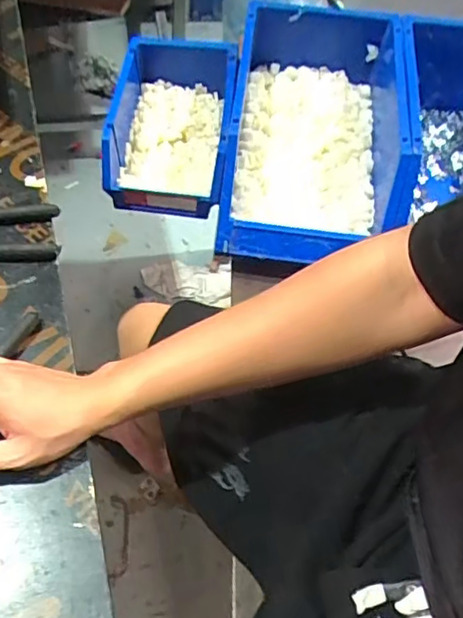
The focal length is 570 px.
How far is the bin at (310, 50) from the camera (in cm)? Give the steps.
Endpoints: (303, 6), (303, 265)
Real size: about 33.3 cm
Size in pixels = 265 - 6 = 259 px
Distance from the camera = focal length * real size / size in pixels = 570 * 33.3 / 259 = 73.3 cm
